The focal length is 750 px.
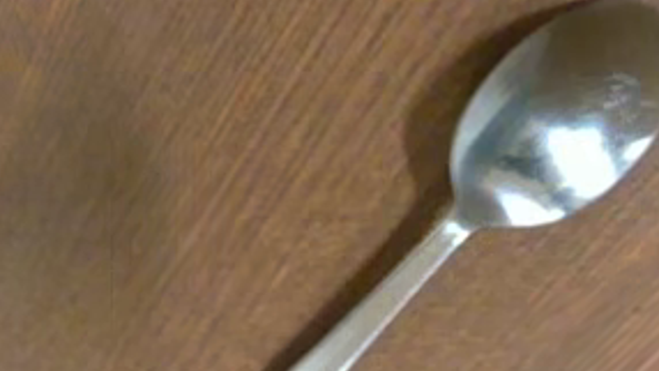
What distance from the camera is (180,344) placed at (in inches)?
9.92

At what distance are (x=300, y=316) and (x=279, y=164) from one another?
49 mm

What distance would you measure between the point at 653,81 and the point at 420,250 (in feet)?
0.235

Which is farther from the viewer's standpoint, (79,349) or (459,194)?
(79,349)

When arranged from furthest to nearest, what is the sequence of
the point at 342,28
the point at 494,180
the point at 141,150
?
the point at 141,150 > the point at 342,28 > the point at 494,180

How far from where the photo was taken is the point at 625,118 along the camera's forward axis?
0.198m

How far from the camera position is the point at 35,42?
0.247 meters

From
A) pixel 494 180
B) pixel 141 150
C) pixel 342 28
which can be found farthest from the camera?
pixel 141 150

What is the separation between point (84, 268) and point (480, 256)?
135mm

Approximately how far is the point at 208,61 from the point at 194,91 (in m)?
0.010

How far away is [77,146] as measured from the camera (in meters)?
0.250

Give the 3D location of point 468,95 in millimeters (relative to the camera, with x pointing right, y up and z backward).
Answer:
(37, 24, -216)

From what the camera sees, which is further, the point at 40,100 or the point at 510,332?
the point at 40,100

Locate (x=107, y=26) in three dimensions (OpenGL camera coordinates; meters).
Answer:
(-0.072, 0.051, -0.240)

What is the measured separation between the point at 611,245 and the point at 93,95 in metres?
0.164

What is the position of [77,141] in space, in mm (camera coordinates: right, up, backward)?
(-86, 15, -249)

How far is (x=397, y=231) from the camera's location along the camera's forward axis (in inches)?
8.96

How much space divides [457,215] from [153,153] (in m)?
0.100

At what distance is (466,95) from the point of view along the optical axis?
216 millimetres

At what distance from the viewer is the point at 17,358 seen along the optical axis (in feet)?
0.890

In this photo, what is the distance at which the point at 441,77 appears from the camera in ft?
0.713

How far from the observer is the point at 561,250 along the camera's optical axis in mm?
217

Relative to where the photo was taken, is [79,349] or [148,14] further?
[79,349]
